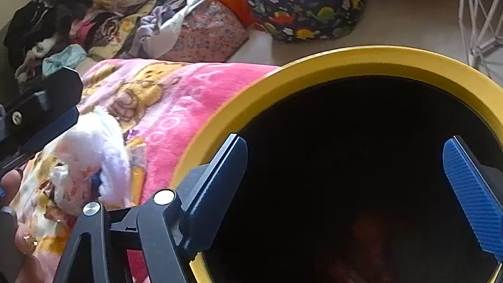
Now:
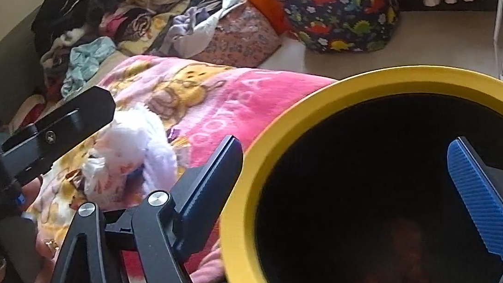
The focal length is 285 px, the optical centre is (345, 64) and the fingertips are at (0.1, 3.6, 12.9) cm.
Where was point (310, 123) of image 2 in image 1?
[254, 112]
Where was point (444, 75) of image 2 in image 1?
[402, 56]
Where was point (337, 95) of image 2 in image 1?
[283, 80]
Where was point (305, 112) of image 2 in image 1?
[249, 101]
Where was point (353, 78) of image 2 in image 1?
[300, 63]
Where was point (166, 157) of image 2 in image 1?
[116, 157]
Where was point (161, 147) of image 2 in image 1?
[111, 147]
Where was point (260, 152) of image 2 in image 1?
[202, 145]
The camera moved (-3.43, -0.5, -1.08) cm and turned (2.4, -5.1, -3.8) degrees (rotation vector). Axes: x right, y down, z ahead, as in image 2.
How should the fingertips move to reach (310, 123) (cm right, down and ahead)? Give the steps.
Same point in image 1: (254, 112)
Lens distortion: too large to triangulate
Estimated depth ~ 27.0 cm
Right of the camera = (x - centre x) * depth / focal length = (310 - 345) * 27.0 / 285 = -3.3 cm
Down from the camera = (y - centre y) * depth / focal length = (123 - 64) * 27.0 / 285 = 5.6 cm
From the fingertips = (right, down, depth) - fingertips = (-3.3, 5.6, 27.0) - (0.1, 3.6, 12.9) = (-3.4, 2.0, 14.1) cm
Would closing now pinch that exact spot? no
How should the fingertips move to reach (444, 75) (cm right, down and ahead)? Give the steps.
Same point in image 1: (402, 56)
Lens distortion: too large to triangulate
Estimated depth ~ 26.7 cm
Right of the camera ~ 9.7 cm
Down from the camera ~ 1.0 cm
From the fingertips = (right, down, depth) - fingertips = (9.7, 1.0, 26.7) - (0.1, 3.6, 12.9) = (9.6, -2.6, 13.8) cm
Would closing now pinch that exact spot? no
